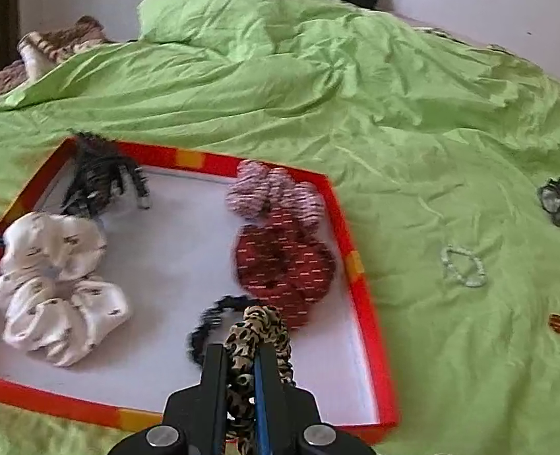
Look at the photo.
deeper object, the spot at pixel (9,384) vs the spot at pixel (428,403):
The spot at pixel (428,403)
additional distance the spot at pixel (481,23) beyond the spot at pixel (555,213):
0.273 m
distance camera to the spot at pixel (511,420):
0.239 m
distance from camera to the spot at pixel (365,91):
0.629 m
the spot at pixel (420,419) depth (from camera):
0.233 m
